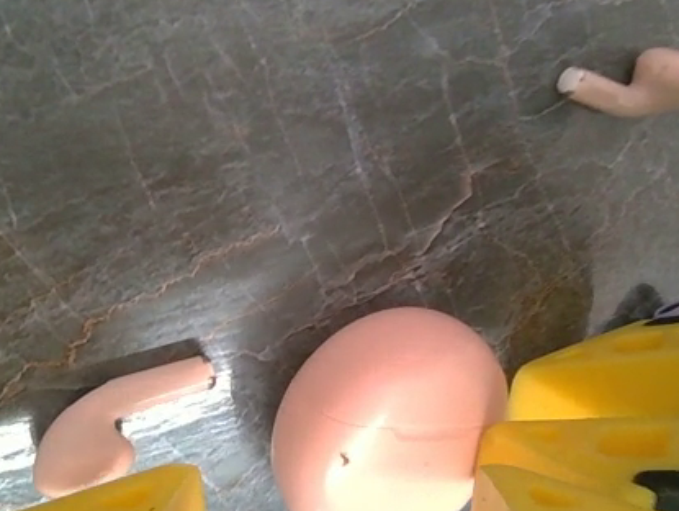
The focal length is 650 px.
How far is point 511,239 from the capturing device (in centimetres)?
14.0

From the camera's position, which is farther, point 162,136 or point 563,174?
point 563,174

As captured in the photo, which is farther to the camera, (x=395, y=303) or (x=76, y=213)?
(x=395, y=303)

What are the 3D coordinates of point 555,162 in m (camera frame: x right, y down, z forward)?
(0.047, -0.020, 0.139)

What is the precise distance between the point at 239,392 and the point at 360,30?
6.9 centimetres

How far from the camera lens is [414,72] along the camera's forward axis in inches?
4.62

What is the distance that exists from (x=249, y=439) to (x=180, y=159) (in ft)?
0.186

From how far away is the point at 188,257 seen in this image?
0.109 meters

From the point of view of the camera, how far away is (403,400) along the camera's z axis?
4.41 inches

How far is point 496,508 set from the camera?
82 mm

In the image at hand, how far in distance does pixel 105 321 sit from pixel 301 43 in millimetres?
56

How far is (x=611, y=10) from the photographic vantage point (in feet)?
0.439

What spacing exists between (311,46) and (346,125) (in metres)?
0.015

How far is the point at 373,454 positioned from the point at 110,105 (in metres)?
0.071

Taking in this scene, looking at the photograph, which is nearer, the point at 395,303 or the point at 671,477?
the point at 671,477

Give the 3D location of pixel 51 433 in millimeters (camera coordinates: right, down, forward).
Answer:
(-48, 29, 105)

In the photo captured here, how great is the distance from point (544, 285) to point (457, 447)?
0.048 meters

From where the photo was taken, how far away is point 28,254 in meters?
0.097

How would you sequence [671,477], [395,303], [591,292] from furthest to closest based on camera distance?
[591,292], [395,303], [671,477]

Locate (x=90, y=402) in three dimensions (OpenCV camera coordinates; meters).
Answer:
(-0.041, 0.024, 0.106)

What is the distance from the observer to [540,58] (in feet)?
0.423

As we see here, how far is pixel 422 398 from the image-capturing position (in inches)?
4.48

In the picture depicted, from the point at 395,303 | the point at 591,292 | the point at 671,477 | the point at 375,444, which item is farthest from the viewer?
the point at 591,292
